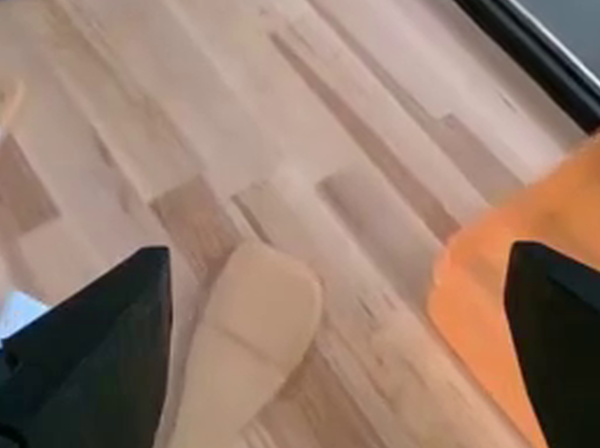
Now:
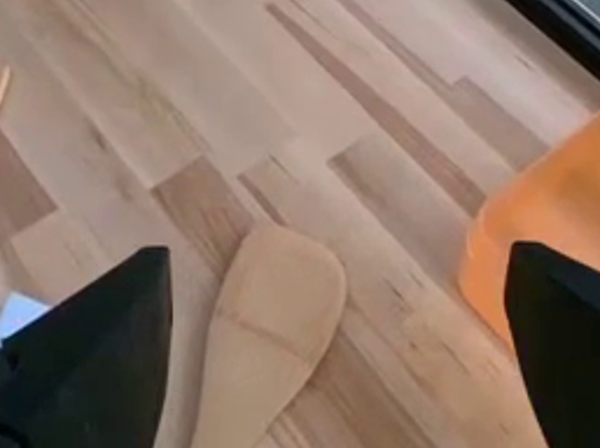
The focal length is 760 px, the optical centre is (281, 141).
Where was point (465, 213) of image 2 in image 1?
[438, 242]
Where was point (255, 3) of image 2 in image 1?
[258, 31]
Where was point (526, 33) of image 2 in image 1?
[511, 75]
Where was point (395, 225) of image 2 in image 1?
[373, 249]
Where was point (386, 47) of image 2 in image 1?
[378, 81]
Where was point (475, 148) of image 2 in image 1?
[453, 181]
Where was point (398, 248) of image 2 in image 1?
[373, 271]
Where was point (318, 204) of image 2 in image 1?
[303, 225]
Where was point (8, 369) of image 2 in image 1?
on the gripper
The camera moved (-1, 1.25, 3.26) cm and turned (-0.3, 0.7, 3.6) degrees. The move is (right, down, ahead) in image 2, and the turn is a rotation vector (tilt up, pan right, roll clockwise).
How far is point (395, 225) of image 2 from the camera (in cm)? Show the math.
Match in image 1: (373, 249)
Lens distortion: small
Without the rotation = (373, 249) rotated by (0.3, -0.7, -3.6) degrees = (370, 239)
Disparity in x = 370 - 395 = -25 px
Pixels from centre = 370 - 281 = 89 px
Depth = (focal length × move right - pixels from centre × move ahead) / disparity = (760 × (-1) - 89 × 3.26) / (-25) = (-760 - 290.14) / (-25) = -1050.14 / (-25) = 42.0 cm
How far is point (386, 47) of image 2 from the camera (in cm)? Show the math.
Match in image 1: (378, 81)
Lens distortion: small
Without the rotation = (378, 81) rotated by (0.3, -0.7, -3.6) degrees = (365, 71)
Disparity in y = 71 - 47 = 24 px
Pixels from centre = 71 - 141 = -70 px
Depth = (focal length × move down - pixels from centre × move ahead) / disparity = (760 × 1.25 - (-70) × 3.26) / 24 = (950 - (-228.2)) / 24 = 1178.2 / 24 = 49.1 cm
